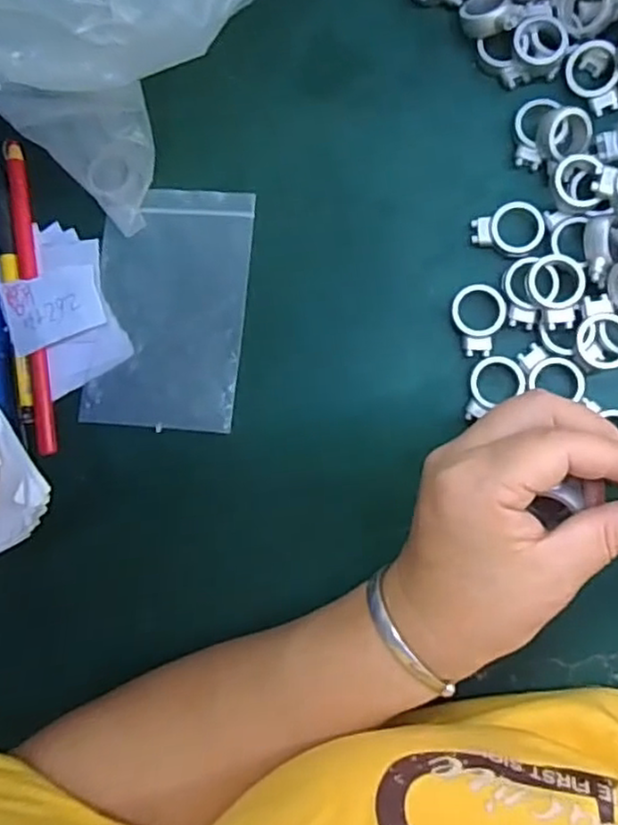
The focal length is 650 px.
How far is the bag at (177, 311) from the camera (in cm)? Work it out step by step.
Edge pixels: (181, 190), (155, 431)
Physical size across the line of sight ≈ 12.5 cm
Size in the image = sqrt((181 - 155)^2 + (431 - 190)^2) = 242 px
Distance = focal length * physical size / size in the image = 650 * 12.5 / 242 = 33.6 cm
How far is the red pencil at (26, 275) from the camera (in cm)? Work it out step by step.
Edge pixels: (13, 141), (48, 457)
Physical size across the line of sight ≈ 16.6 cm
Size in the image = sqrt((48 - 13)^2 + (457 - 141)^2) = 318 px
Distance = focal length * physical size / size in the image = 650 * 16.6 / 318 = 33.9 cm
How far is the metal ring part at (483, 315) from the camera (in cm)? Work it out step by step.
Edge pixels: (478, 283), (478, 355)
Physical size across the line of sight ≈ 3.5 cm
Size in the image = 355 - 283 = 72 px
Distance = focal length * physical size / size in the image = 650 * 3.5 / 72 = 31.6 cm
